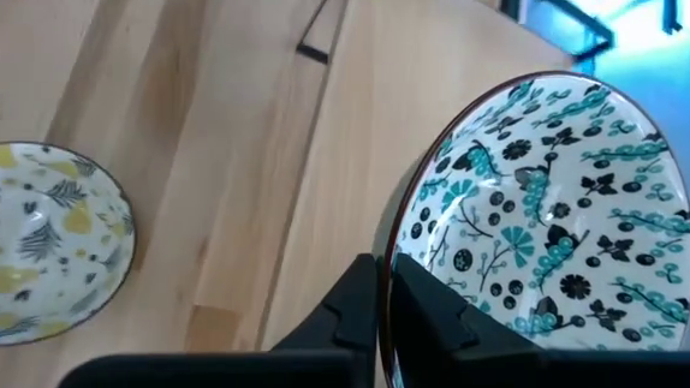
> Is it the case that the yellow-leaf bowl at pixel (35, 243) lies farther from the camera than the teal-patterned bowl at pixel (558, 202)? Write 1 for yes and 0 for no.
1
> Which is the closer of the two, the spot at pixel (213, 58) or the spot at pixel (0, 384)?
spot at pixel (0, 384)
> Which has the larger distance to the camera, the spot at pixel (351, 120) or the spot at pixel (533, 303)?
spot at pixel (351, 120)
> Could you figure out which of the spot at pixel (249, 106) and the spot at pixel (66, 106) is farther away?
spot at pixel (249, 106)
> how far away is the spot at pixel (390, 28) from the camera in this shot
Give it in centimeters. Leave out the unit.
25.3
